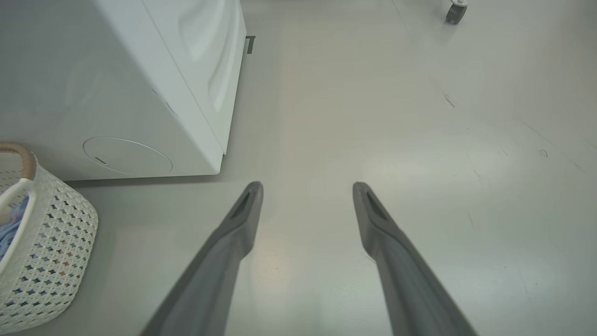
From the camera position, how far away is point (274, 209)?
14.63 inches

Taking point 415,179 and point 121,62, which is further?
point 415,179

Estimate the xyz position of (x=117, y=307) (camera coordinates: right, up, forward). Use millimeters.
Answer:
(-251, -175, 305)

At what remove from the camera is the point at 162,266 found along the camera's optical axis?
33.1 cm

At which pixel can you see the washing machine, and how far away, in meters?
[116, 83], 0.207 meters

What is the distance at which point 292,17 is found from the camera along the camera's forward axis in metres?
0.641

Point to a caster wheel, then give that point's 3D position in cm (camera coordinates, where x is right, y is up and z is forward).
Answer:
(454,11), at (42.2, 45.8, 58.9)

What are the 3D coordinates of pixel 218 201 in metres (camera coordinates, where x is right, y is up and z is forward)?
(-0.132, -0.030, 0.379)

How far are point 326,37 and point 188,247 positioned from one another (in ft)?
1.937

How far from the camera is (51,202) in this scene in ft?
0.874

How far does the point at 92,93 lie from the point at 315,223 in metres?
0.308

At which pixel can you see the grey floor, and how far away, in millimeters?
(420, 140), 429 millimeters

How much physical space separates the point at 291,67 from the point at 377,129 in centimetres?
25.5

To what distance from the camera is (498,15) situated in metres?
0.640

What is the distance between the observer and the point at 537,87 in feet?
1.618

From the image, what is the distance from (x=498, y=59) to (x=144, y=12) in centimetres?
73.6

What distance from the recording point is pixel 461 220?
0.356 m

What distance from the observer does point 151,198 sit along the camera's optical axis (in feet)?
1.252

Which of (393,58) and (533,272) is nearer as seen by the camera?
(533,272)

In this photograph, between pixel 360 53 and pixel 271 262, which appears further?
pixel 360 53
